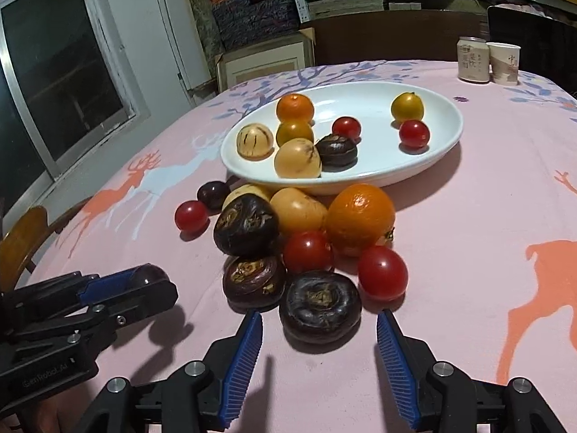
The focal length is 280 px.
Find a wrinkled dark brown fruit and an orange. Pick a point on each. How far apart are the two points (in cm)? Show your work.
Wrinkled dark brown fruit: at (320, 309), depth: about 13.9 cm
Orange: at (360, 217), depth: about 15.6 cm
Gap in the image plane: about 5.3 cm
Depth gap = 15.6 - 13.9 = 1.7 cm
Straight-line distance = sqrt(gap in the image plane^2 + depth gap^2) = sqrt(5.3^2 + 1.7^2) = 5.6 cm
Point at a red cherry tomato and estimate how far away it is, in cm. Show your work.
Pixel: (380, 268)
Opposite edges: (382, 246), (382, 301)
Size in the image = 301 - 246 = 55 px
Physical size: about 3.0 cm
Depth = focal length * physical size / size in the image = 280 * 3.0 / 55 = 15.3 cm
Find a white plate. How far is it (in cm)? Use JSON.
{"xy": [330, 100], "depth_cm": 35.9}
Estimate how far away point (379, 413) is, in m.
0.113
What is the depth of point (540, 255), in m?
0.148
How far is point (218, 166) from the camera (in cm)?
32.4
